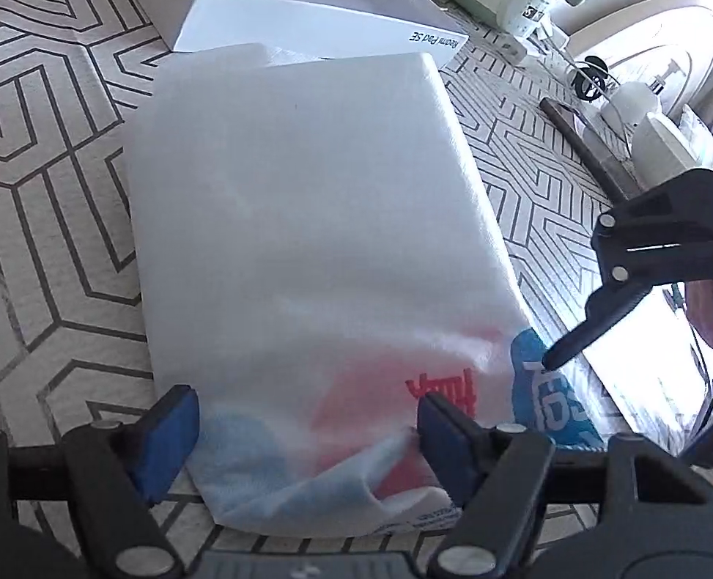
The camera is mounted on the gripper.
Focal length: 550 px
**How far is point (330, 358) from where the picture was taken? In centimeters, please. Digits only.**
16.4

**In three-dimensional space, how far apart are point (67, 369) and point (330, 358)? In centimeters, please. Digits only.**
8.1

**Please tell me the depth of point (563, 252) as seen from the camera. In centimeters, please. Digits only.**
37.9

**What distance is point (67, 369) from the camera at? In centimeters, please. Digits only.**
14.9

